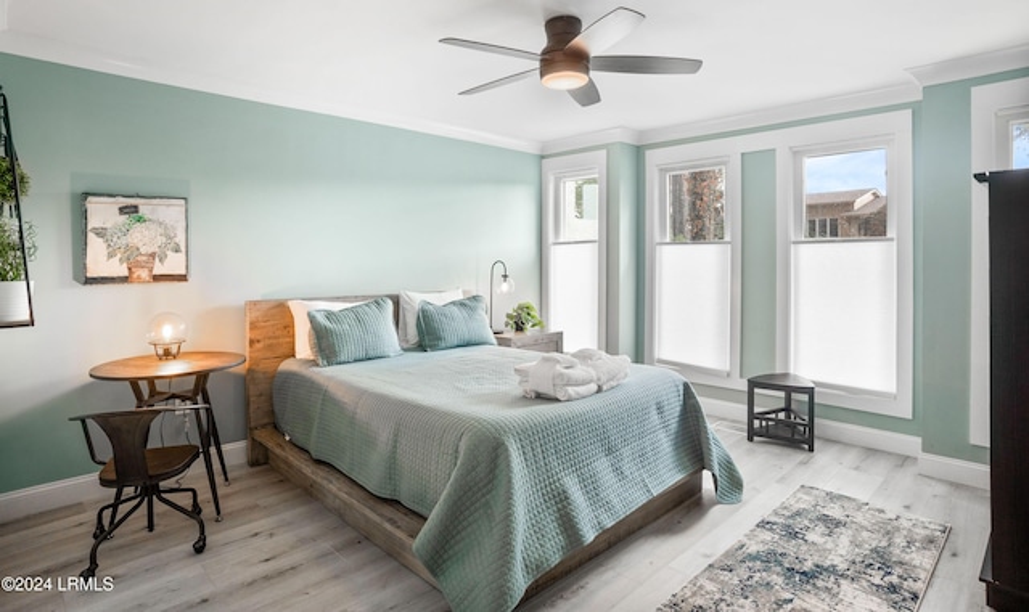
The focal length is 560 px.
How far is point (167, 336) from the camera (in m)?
3.283
